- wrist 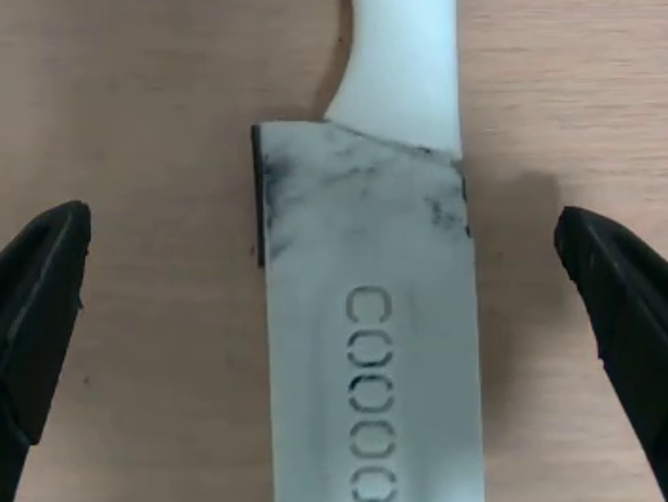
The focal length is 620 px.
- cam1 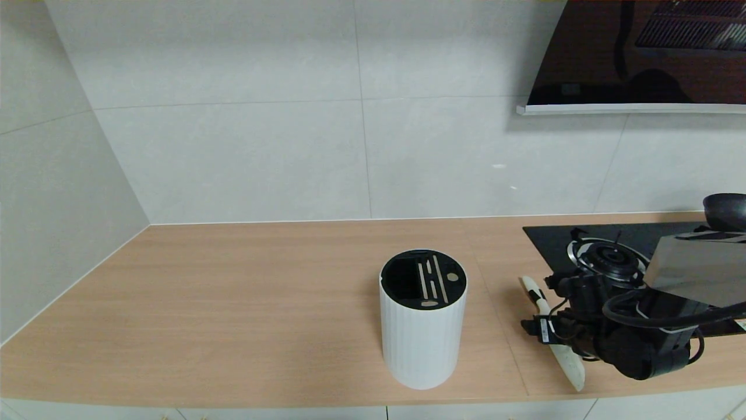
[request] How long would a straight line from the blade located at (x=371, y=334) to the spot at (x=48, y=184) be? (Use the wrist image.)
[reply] Roughly 8.8 cm in a straight line.
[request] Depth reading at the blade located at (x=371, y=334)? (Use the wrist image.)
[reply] Roughly 13.6 cm from the viewpoint.
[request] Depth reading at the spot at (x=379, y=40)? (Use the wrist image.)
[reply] It's about 14.3 cm away.
